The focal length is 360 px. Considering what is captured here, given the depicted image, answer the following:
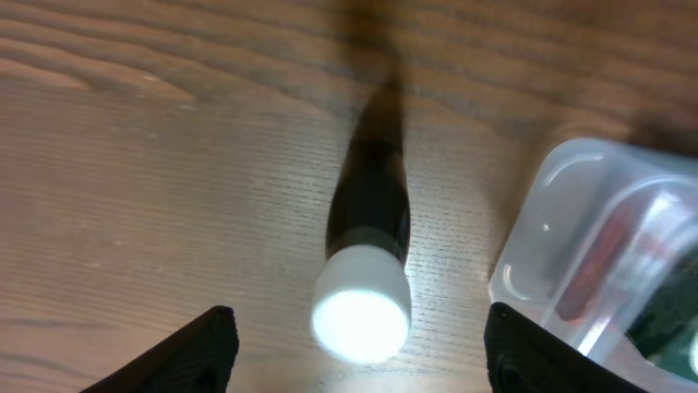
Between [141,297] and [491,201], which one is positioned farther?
[141,297]

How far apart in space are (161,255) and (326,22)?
0.183 meters

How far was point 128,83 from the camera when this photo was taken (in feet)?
0.622

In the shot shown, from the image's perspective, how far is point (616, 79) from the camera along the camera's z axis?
0.169 meters

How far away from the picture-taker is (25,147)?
0.212 metres

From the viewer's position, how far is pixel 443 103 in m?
0.181

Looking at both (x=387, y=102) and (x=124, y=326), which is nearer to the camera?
(x=387, y=102)

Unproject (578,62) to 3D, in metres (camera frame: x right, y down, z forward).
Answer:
(0.108, -0.064, 0.167)

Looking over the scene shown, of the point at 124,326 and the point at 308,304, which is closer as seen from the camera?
the point at 308,304

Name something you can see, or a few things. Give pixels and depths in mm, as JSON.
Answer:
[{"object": "tube", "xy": [370, 219], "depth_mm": 127}]

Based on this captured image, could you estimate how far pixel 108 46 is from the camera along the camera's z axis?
18.2 cm

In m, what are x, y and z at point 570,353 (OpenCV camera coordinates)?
(0.041, 0.029, 0.066)

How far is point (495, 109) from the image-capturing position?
0.180m

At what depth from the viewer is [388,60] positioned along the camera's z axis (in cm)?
17.4

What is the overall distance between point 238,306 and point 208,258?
0.043 metres

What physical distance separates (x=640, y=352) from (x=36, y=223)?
35.8 centimetres

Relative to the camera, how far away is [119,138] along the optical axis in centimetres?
20.4

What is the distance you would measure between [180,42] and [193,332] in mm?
159
